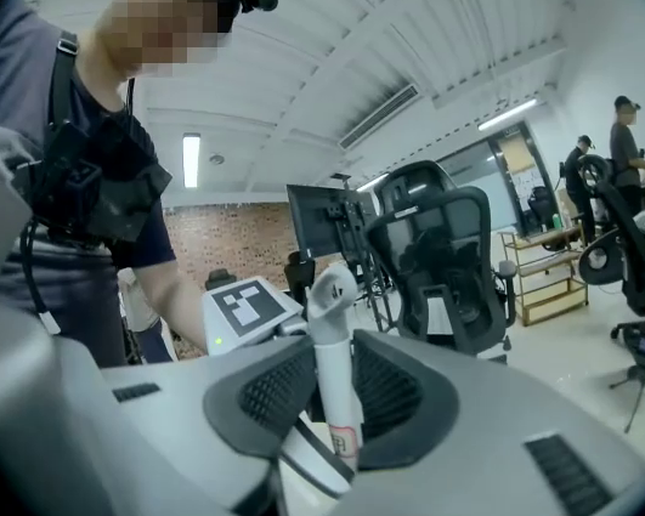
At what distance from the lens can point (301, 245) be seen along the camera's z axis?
151.4 cm

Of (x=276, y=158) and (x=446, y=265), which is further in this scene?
(x=276, y=158)

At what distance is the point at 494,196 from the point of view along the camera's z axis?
2.815 m

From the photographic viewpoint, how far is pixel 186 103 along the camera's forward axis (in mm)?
1288

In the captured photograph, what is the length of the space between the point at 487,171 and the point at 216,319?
4842 mm

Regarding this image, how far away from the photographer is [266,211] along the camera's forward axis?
3.665 meters

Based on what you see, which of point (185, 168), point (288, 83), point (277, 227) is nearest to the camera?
point (288, 83)

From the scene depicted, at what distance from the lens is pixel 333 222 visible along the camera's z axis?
1.714m

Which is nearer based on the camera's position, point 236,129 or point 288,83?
point 288,83

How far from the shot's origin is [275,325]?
157 mm

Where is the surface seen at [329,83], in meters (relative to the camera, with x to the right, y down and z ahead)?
(0.056, -1.972, 1.540)

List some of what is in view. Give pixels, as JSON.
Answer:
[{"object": "hole-tipped handle", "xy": [332, 333]}]

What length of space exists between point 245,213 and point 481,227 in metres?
3.660

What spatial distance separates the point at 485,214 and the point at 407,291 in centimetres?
46.9

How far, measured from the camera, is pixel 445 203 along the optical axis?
1.651 feet

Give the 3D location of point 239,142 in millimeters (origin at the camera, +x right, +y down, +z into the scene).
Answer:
(-1222, -1638, 2229)

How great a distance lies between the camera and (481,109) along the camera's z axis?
2036mm

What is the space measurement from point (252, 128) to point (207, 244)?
2.053m
